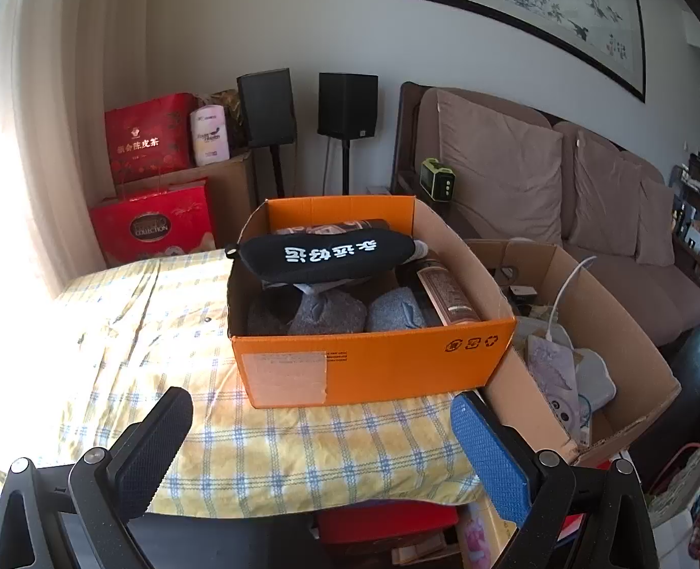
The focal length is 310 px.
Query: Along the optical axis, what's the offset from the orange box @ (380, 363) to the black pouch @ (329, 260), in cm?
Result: 6.4
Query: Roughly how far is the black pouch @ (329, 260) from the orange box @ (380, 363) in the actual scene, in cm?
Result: 11.6
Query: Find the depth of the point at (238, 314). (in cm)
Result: 27.0
